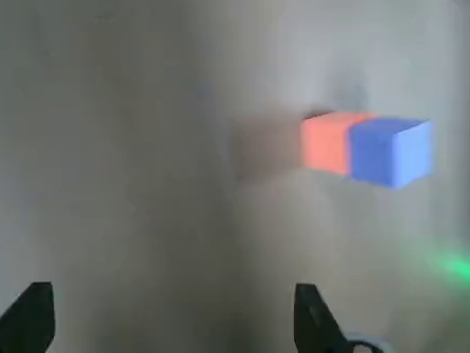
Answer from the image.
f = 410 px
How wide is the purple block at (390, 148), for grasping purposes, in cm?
8.7cm
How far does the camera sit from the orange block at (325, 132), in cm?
47.7cm
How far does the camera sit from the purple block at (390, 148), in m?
0.407m
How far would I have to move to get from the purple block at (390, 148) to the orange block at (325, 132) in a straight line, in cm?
8.5cm
